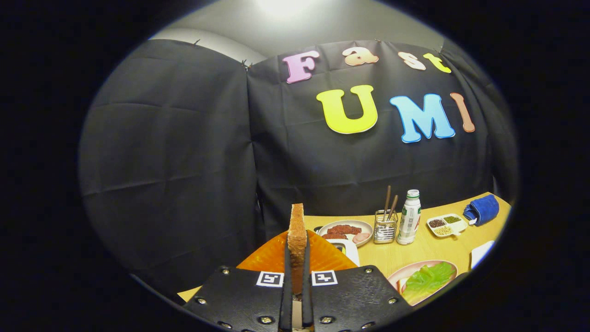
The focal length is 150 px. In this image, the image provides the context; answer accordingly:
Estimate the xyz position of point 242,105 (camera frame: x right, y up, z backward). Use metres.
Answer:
(-0.342, 0.464, -0.794)

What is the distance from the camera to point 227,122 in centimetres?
70.1

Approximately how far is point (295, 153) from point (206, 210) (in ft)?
1.771

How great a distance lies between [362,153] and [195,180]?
2.509 ft

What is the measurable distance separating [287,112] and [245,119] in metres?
0.263

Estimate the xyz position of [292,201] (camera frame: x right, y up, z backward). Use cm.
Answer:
(-3.5, -18.6, -81.3)

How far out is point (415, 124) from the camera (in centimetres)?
54.3

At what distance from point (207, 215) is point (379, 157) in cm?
84.5

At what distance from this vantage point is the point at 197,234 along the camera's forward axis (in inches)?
19.43

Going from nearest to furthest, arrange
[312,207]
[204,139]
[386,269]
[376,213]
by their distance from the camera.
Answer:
[386,269] → [376,213] → [204,139] → [312,207]

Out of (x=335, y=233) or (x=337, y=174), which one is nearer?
(x=335, y=233)

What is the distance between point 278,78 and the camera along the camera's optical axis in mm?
774

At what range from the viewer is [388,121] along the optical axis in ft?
1.969

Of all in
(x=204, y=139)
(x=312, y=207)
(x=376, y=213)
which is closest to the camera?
(x=376, y=213)

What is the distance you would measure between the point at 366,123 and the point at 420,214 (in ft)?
1.718

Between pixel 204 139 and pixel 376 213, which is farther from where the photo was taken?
pixel 204 139

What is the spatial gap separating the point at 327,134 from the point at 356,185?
1.032 feet

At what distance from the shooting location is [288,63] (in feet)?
2.417

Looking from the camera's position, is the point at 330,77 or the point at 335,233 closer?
the point at 335,233

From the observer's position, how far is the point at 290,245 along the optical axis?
0.107 metres

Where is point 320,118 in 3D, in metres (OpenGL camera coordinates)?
(0.108, 0.311, -0.713)

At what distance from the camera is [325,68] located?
67.9 centimetres

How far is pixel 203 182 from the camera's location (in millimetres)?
573
